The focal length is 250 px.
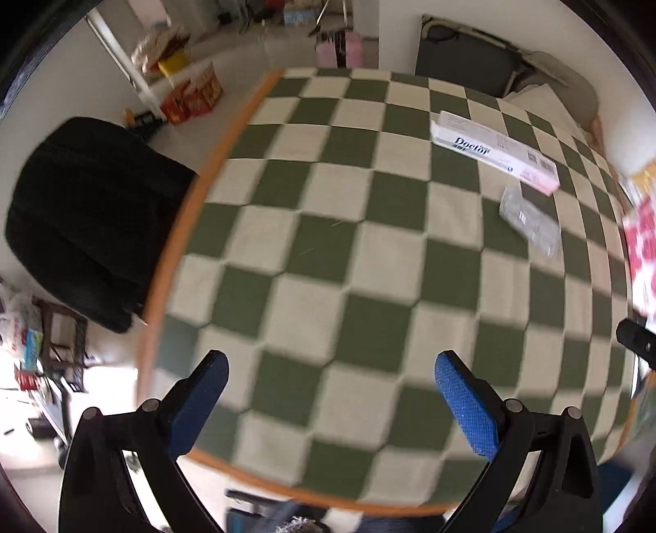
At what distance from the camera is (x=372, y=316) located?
0.807 ft

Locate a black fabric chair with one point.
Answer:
(82, 217)

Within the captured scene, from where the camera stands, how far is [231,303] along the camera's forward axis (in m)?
0.260

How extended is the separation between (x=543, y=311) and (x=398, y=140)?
30.5 cm

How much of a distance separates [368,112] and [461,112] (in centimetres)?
17.7

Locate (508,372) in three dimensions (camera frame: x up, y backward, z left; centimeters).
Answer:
(-10.2, -21.5, -20.1)

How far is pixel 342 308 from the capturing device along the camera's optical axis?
251 millimetres

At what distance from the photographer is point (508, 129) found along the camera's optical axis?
12.45 inches

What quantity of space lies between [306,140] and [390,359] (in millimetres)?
309

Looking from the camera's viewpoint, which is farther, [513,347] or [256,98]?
[256,98]

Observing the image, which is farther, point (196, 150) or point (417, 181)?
point (196, 150)

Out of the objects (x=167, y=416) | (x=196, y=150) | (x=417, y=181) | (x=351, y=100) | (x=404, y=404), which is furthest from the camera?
(x=196, y=150)

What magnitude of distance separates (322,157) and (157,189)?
64.3 centimetres

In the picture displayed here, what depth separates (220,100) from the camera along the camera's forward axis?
144.2 cm

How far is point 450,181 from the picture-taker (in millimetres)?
286

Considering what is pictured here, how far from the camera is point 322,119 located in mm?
334

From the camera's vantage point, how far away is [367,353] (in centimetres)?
23.6

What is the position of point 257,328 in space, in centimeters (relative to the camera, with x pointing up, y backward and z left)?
(-4.9, -25.1, 7.6)
